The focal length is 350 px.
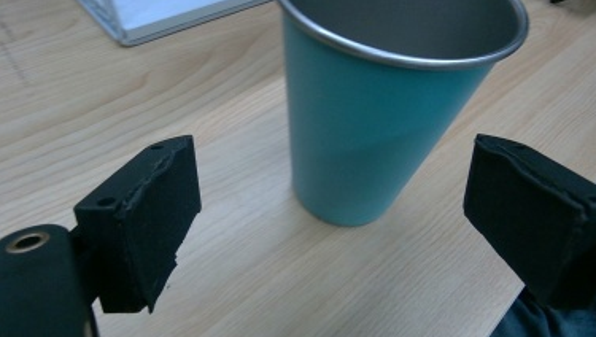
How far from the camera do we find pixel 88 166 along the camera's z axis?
7.92 inches

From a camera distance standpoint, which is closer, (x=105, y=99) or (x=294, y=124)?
(x=294, y=124)

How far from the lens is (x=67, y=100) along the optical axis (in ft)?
0.757

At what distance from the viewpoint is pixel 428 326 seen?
159 mm

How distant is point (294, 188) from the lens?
0.194 metres

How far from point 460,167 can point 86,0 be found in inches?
12.90

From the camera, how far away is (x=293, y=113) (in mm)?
143

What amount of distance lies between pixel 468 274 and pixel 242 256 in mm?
116

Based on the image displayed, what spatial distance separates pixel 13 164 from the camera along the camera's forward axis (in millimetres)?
199

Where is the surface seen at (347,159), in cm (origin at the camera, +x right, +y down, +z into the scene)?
(2.0, -0.4, 13.9)

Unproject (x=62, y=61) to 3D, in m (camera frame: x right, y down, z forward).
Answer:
(-0.171, -0.078, 0.254)

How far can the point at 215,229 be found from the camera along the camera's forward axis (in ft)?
0.597

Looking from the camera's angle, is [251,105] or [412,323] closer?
[412,323]

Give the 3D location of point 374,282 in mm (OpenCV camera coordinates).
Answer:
(38, 56, 171)

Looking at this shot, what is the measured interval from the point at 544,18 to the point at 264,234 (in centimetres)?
39.2

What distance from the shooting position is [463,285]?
0.172 metres

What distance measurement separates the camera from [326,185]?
16.0cm

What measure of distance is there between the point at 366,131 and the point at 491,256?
11.7cm

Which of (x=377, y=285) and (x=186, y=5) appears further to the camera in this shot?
(x=186, y=5)

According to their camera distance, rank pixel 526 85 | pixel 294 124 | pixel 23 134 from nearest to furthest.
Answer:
pixel 294 124 < pixel 23 134 < pixel 526 85

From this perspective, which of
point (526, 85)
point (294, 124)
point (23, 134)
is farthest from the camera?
point (526, 85)

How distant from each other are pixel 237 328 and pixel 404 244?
0.094 m

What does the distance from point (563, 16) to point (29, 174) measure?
507 mm
